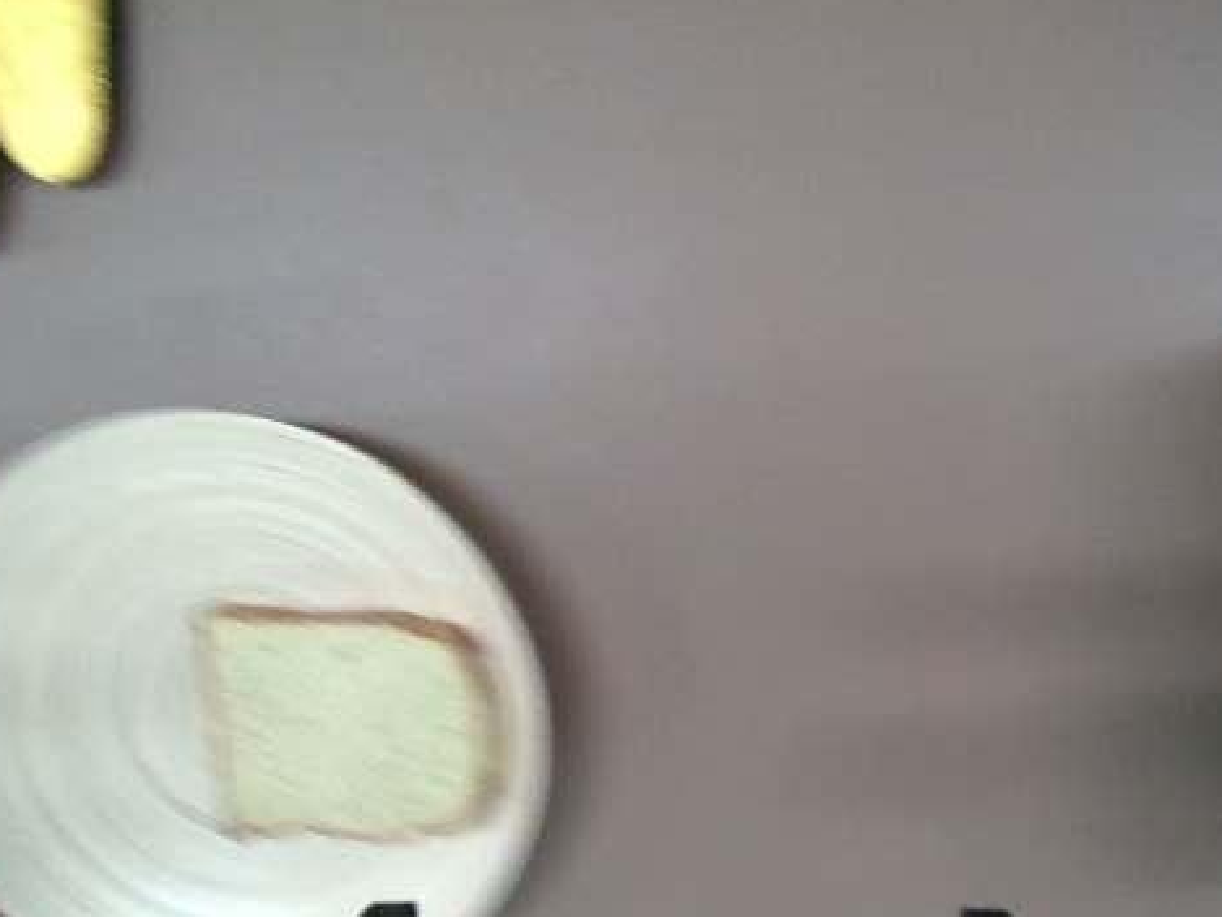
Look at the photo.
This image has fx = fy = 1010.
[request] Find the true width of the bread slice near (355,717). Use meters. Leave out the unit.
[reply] 0.148
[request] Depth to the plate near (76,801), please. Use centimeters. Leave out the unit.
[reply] 50.2
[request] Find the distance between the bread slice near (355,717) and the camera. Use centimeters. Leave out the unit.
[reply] 48.4
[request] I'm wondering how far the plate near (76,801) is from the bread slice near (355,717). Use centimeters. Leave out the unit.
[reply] 15.7
